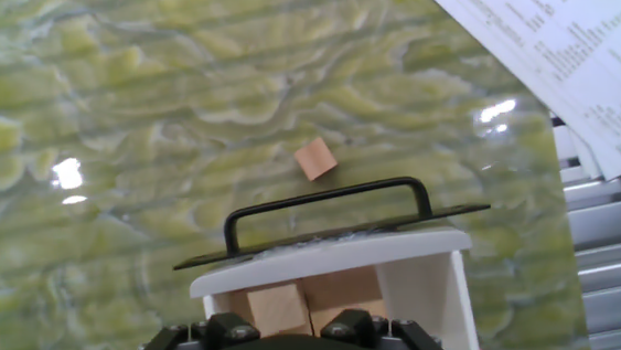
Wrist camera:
what is distance of point [541, 30] to the camera
Reply in plain English.
Answer:
Measured from the camera, point [541, 30] is 47.1 centimeters away.
the depth at point [280, 219]? Reply in plain English.
Answer:
The camera sees point [280, 219] at a depth of 48.0 centimeters.
Is distance camera to point [417, 89] smaller than 30 centimeters?
Answer:
no
Say the depth of point [368, 10]. Reply in plain English.
Answer:
The range from the camera to point [368, 10] is 47.6 centimeters.
please estimate depth for point [588, 235]
Reply in plain English.
Answer:
The depth at point [588, 235] is 47.2 centimeters.
How distant is point [280, 219] from point [541, 30]? Reply in plain English.
Answer:
A straight line from point [541, 30] to point [280, 219] would be 30.1 centimeters long.
